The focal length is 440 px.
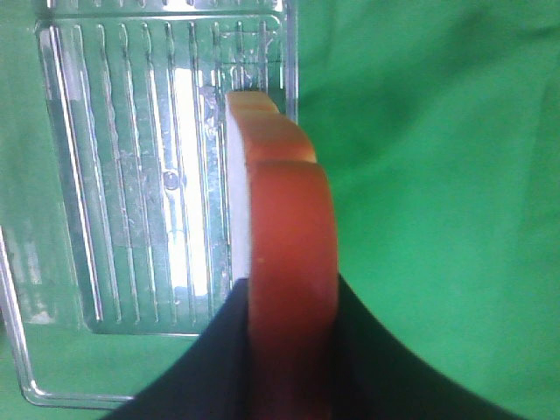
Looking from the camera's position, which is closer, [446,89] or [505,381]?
[446,89]

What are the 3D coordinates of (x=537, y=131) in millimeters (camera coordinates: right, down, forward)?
(122, -30, 209)

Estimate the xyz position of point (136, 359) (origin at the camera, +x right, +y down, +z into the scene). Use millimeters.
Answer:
(-86, 98, 263)

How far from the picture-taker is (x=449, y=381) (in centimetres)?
7.0

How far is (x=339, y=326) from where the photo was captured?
90 millimetres

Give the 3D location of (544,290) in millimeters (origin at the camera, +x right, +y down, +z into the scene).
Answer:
(139, 50, 232)

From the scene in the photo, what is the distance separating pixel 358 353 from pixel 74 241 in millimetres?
206

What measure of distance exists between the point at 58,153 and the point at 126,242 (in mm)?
58

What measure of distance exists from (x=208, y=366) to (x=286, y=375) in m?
0.018

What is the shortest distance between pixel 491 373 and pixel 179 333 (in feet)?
0.587

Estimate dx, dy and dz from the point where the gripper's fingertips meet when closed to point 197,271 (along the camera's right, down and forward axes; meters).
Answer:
(-0.046, 0.012, 0.123)

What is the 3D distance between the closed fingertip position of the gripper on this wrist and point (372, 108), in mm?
124

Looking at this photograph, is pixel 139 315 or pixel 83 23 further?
pixel 139 315

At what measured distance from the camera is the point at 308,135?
8.58 inches

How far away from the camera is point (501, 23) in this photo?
19.7 cm

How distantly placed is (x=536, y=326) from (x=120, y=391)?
244 millimetres

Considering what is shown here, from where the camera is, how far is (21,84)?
219mm

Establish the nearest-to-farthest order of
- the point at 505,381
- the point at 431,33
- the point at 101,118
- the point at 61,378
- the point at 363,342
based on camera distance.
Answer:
the point at 363,342 < the point at 431,33 < the point at 101,118 < the point at 505,381 < the point at 61,378

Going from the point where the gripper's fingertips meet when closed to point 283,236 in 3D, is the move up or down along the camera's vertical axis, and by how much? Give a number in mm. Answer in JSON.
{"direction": "up", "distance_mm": 23}

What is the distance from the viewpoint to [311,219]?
90 mm

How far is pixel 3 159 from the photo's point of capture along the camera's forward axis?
232 millimetres

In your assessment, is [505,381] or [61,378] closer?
[505,381]

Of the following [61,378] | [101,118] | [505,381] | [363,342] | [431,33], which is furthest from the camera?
[61,378]

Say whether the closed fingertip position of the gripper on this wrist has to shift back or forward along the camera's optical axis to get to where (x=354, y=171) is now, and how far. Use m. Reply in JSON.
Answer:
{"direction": "forward", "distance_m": 0.101}

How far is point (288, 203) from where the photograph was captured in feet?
0.298

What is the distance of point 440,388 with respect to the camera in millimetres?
67

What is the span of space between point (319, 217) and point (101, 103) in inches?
6.67
